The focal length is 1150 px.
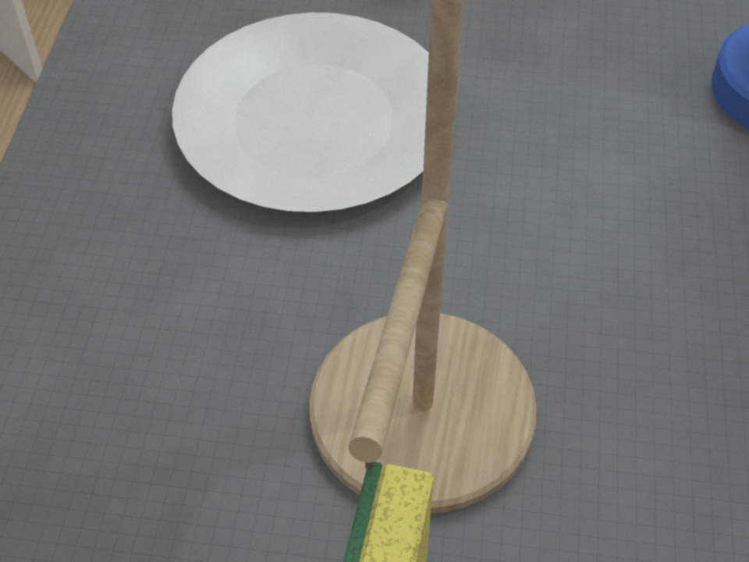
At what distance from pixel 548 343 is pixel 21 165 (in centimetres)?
43.7

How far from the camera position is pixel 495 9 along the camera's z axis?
3.355 feet

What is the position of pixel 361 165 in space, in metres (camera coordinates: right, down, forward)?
(-0.010, -0.091, 0.905)

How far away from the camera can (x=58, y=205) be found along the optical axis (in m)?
0.89

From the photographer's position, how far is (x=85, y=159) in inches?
35.99

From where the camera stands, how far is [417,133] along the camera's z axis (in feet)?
3.00

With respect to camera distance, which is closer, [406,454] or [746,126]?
[406,454]

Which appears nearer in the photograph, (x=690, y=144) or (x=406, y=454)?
(x=406, y=454)

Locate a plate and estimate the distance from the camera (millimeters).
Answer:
[306,112], 940 millimeters

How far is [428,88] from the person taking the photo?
0.53 meters

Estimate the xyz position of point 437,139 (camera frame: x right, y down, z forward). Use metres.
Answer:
(0.030, -0.068, 0.554)

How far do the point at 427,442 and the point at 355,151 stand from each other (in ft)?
0.89

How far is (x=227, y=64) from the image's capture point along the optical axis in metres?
0.96

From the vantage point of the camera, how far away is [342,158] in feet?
2.98

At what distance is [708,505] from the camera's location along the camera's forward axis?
2.402 ft

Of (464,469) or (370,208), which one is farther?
(370,208)

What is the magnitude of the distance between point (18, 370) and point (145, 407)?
0.10m

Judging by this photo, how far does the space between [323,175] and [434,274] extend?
28.0 cm
